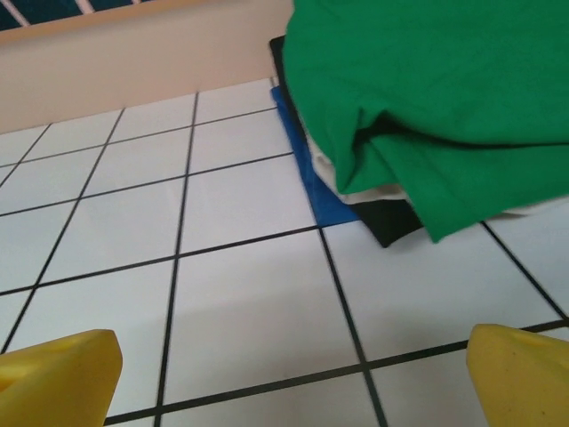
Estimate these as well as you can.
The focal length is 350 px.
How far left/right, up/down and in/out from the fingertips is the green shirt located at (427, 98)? Right by 2.7 in, up by 1.9 in, forward by 4.6 in.
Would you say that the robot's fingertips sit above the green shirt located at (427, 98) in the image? No.
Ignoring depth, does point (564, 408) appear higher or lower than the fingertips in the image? Lower.
